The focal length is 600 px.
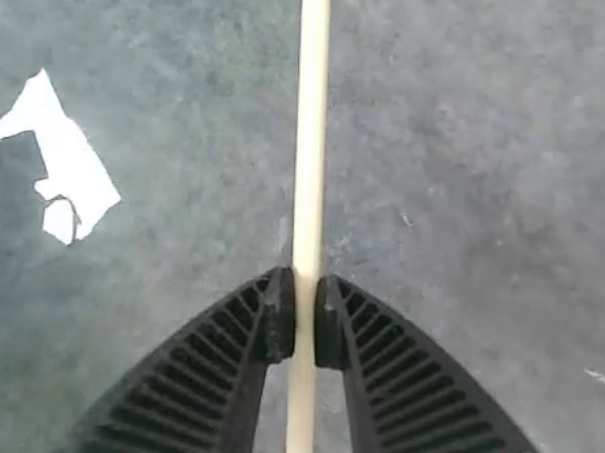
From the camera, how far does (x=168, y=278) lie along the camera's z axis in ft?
0.71

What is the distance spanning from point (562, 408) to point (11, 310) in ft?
0.66

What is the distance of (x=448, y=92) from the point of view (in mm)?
203

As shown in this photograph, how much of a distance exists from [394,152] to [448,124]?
2.1cm

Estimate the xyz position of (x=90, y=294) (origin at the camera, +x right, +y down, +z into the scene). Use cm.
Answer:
(-7.5, 2.4, 21.9)

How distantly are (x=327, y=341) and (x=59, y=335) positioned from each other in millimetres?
140

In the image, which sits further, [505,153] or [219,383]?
[505,153]

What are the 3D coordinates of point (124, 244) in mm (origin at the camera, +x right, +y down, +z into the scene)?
(-63, 6, 216)

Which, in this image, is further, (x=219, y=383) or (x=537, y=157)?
(x=537, y=157)

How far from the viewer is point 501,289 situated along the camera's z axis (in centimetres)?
21.2

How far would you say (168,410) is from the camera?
0.09 meters

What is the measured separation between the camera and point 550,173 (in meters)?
0.20

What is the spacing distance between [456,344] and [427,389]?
0.13 m

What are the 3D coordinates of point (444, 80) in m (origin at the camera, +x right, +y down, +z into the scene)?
(0.049, -0.050, 0.202)

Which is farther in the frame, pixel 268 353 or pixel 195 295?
pixel 195 295

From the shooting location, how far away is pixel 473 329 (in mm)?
214

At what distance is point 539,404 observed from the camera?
0.22 metres

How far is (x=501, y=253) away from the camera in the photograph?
0.21m

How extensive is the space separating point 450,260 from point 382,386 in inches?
4.79

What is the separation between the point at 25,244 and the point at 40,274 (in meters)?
0.01

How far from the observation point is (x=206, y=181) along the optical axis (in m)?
0.21
